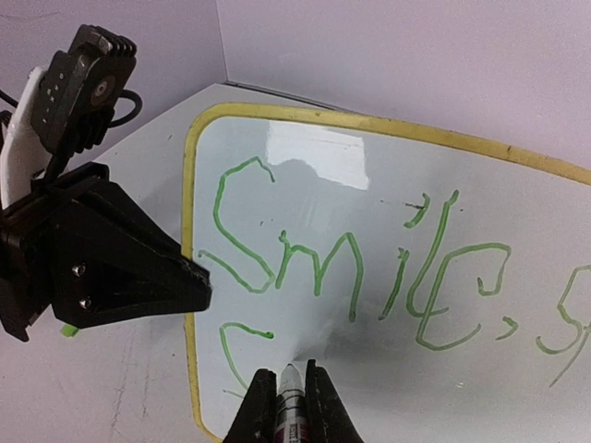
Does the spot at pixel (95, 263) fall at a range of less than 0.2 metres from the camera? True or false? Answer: True.
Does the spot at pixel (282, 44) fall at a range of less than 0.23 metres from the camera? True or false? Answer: False.
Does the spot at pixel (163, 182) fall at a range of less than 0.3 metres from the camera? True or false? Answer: False.
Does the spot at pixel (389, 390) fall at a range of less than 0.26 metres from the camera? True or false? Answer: True.
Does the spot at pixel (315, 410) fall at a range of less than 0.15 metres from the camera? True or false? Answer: True.
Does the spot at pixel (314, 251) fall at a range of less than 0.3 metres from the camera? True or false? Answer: True.
